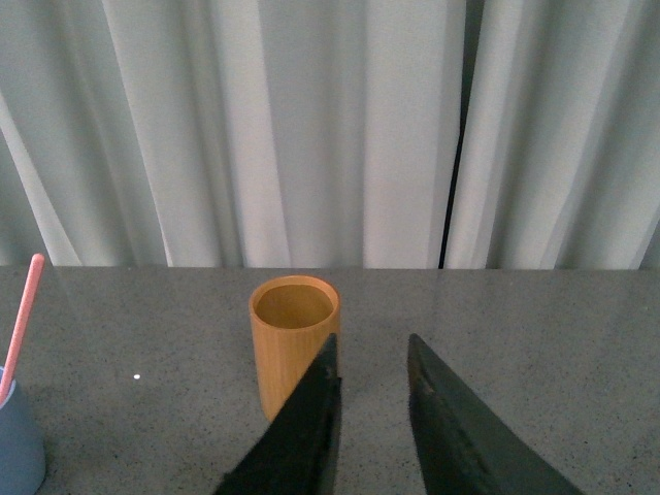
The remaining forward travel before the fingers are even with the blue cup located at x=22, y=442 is 12.7 centimeters.
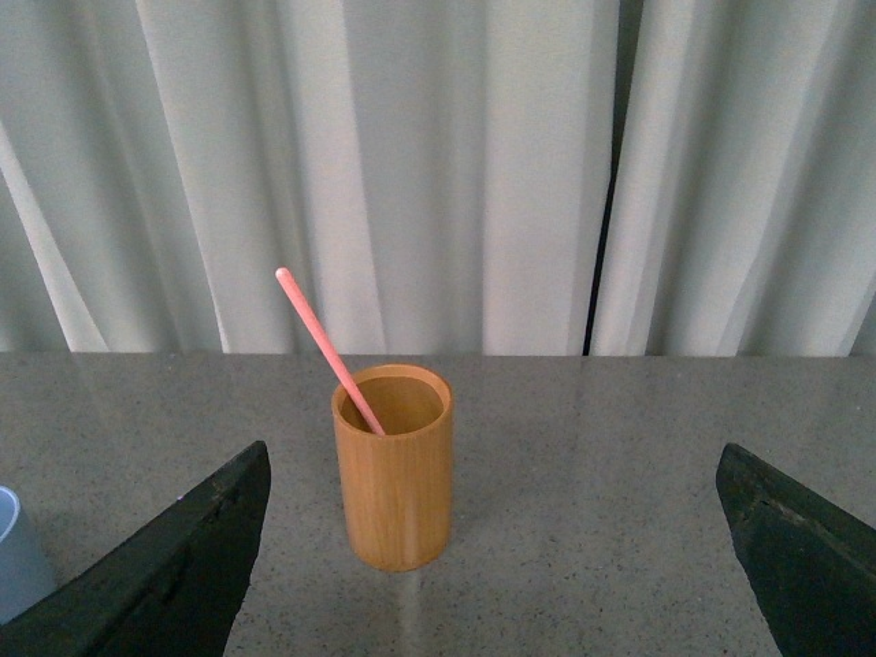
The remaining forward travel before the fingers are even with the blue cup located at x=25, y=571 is 13.0 centimeters.
